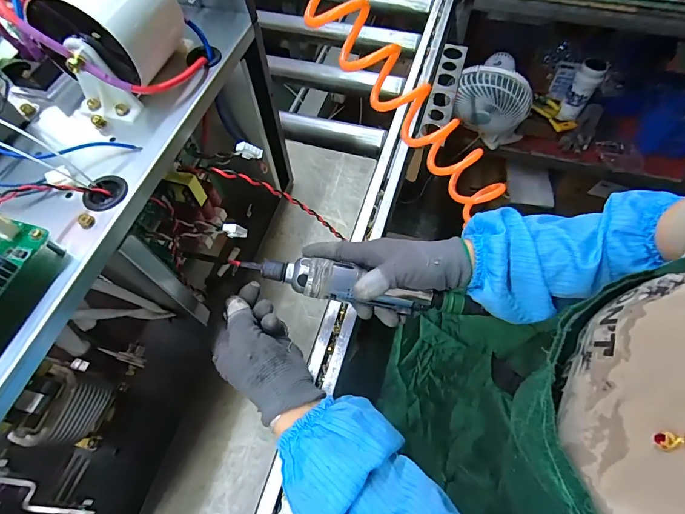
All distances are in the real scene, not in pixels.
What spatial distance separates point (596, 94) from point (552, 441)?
118.8 cm

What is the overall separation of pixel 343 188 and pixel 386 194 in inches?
2.62

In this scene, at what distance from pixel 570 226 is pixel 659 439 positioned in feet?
0.697

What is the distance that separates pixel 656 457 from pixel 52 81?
1.607 ft

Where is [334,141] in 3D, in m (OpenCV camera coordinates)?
(-0.014, -0.208, 0.662)

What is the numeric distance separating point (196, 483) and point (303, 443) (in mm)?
181

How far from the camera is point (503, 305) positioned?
1.181 feet

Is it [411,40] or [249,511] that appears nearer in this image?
[249,511]

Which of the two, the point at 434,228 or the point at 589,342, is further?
the point at 434,228

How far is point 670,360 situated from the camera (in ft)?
0.700

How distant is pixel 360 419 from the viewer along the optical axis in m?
0.310

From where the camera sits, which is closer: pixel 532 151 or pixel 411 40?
pixel 411 40

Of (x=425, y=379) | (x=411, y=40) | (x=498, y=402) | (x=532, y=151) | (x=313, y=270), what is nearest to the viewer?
(x=313, y=270)

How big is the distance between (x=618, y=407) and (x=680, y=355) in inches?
1.79

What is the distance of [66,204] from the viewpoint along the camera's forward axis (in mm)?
259

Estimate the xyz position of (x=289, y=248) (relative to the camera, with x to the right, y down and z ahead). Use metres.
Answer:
(-0.076, -0.013, 0.524)

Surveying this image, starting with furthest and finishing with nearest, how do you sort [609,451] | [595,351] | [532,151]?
[532,151]
[595,351]
[609,451]

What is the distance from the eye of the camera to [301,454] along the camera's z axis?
0.289 m

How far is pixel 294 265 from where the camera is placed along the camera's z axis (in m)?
0.382

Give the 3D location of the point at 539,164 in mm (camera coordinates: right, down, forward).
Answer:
(589, -276, 1096)

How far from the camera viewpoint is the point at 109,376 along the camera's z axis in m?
0.423

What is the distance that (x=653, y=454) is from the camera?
0.199 m

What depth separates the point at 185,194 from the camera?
338 millimetres
